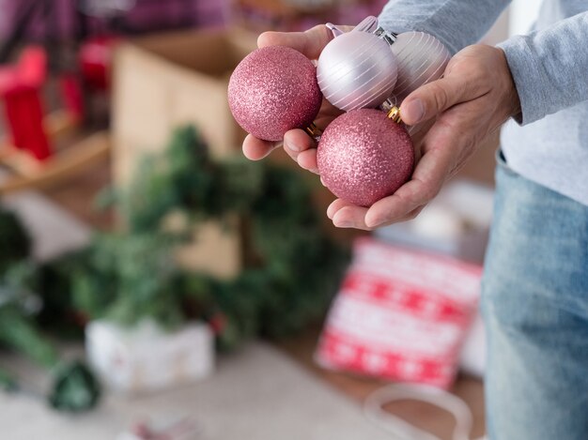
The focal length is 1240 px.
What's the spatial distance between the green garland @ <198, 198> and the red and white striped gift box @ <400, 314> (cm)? Around 34.1 cm.
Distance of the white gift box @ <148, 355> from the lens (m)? The camera is 1.780 m from the white gift box @ <148, 355>.
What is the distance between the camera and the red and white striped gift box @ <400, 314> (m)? Close to 1.811 m.
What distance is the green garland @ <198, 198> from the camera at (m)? I'd estimate 1.798 m.
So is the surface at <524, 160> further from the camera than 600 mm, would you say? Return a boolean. True
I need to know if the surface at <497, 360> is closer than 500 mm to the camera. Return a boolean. False
